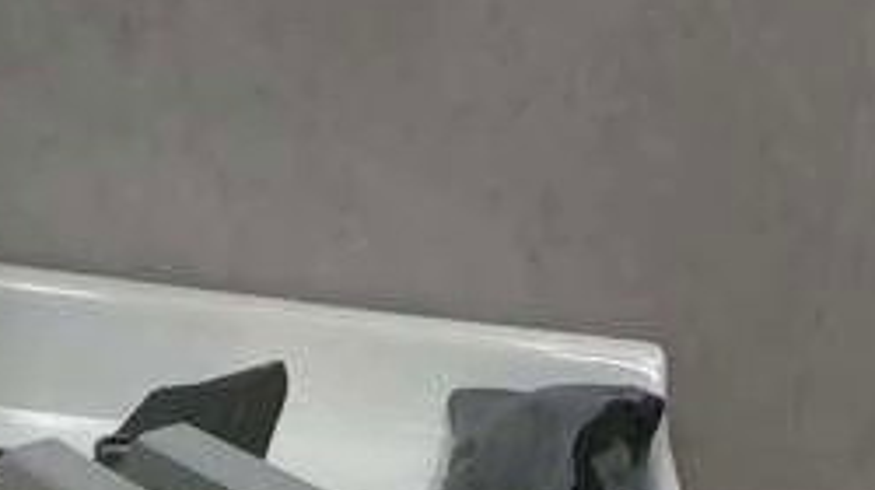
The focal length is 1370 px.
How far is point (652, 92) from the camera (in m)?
0.696
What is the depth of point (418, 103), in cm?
69.2
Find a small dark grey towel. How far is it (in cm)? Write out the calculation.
Location: (551, 449)
Edge pixels: (453, 447), (649, 447)
Size in the image = 649 - 453 = 196 px
Actual size ≈ 8.9 cm
Distance = focal length × actual size / size in the image = 1370 × 8.9 / 196 = 62.2 cm
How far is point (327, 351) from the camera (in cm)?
67.8
